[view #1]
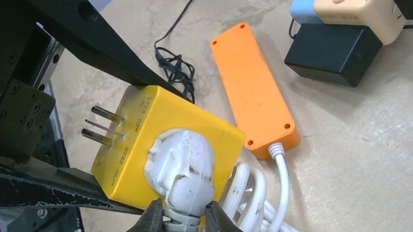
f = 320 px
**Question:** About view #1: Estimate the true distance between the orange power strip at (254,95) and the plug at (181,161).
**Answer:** approximately 20.3 centimeters

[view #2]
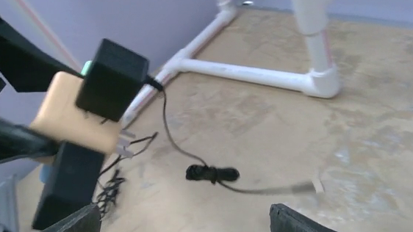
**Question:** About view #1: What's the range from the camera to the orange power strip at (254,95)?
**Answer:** approximately 32.2 centimeters

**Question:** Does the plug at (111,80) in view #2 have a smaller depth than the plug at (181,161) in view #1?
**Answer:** no

